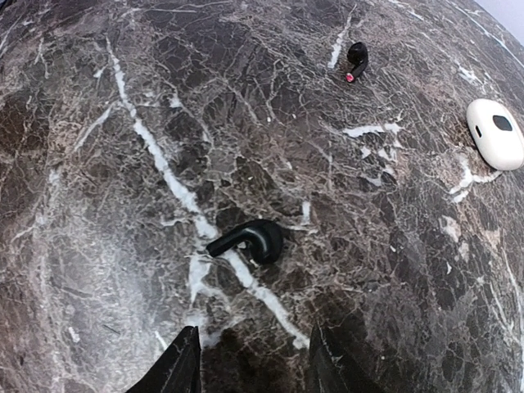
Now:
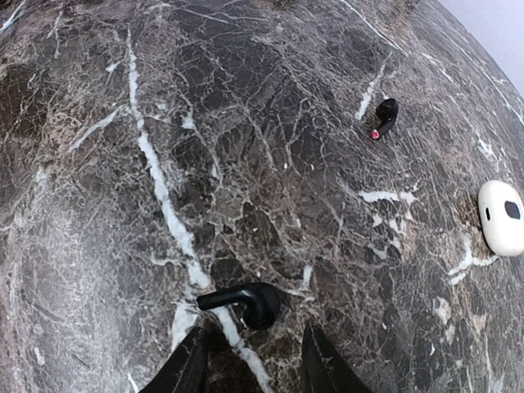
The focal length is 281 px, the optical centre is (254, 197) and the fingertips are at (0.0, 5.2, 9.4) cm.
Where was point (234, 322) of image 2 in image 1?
[245, 264]
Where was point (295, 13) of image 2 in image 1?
out of view
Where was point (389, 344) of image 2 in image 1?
[401, 266]
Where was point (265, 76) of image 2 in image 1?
[238, 49]
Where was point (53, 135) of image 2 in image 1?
[58, 141]
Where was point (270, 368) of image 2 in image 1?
[287, 303]
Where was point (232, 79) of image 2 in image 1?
[207, 58]
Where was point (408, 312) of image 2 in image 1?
[414, 233]
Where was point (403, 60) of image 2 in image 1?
[369, 9]
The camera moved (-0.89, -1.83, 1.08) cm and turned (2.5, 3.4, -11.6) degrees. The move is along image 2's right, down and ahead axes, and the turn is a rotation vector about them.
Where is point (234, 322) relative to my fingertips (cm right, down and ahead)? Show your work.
Match in image 1: (245, 264)
Lens distortion: too large to triangulate
Depth by eye ≈ 10.3 cm
Right of the camera ≈ -0.8 cm
Down from the camera ≈ 4.9 cm
Offset = (right, down, depth) - fingertips = (-0.8, 4.9, 10.3) - (0.0, 5.2, 9.4) = (-0.8, -0.3, 0.9) cm
Would closing now pinch that exact spot? maybe
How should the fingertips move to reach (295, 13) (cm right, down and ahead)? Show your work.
Match in image 1: out of view, so can't triangulate
Depth by eye ≈ 21.0 cm
Right of the camera ≈ 3.7 cm
Down from the camera ≈ -16.2 cm
Offset = (right, down, depth) - fingertips = (3.7, -16.2, 21.0) - (0.0, 5.2, 9.4) = (3.7, -21.4, 11.6) cm
Would closing now pinch that exact spot? no
